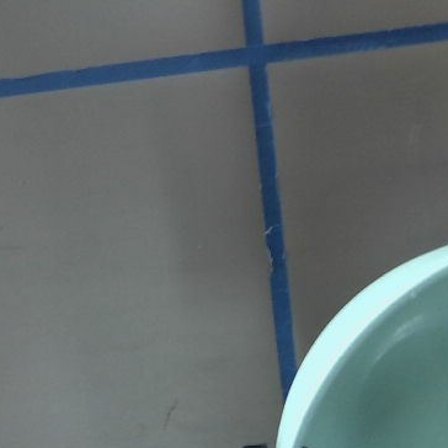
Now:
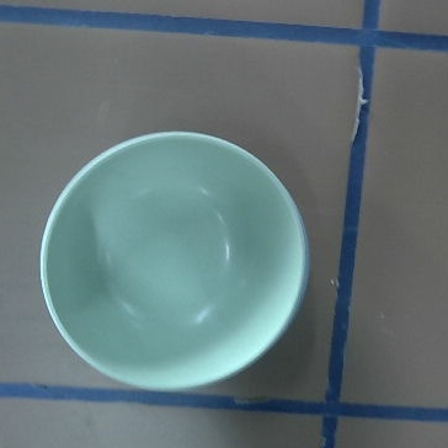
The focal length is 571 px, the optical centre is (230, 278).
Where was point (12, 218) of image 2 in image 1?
[331, 273]
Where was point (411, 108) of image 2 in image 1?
out of view
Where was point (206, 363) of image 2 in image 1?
out of view
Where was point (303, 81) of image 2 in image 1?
out of view
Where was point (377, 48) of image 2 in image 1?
out of view
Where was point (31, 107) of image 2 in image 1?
[336, 148]
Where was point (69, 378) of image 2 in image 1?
hidden
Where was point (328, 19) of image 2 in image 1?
out of view
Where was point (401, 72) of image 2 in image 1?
out of view
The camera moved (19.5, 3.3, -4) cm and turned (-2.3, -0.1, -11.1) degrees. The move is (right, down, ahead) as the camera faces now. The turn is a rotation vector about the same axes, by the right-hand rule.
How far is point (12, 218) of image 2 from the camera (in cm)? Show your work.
Match in image 1: (331, 273)
Lens distortion: small
With the camera's turn undone = (331, 273) rotated by (2.3, 0.1, 11.1) degrees = (333, 270)
Disparity in x = 333 − 12 = 321 px
Pixels from centre = 333 − 230 = 103 px
Depth = (focal length × move right − pixels from centre × move ahead) ÷ disparity = (571 × 19.5 − 103 × (-4)) ÷ 321 = (11134.5 − (-412)) ÷ 321 = 11546.5 ÷ 321 = 36.0 cm
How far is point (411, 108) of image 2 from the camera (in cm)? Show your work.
Match in image 1: out of view, so can't triangulate
Depth by eye ≈ 35.3 cm
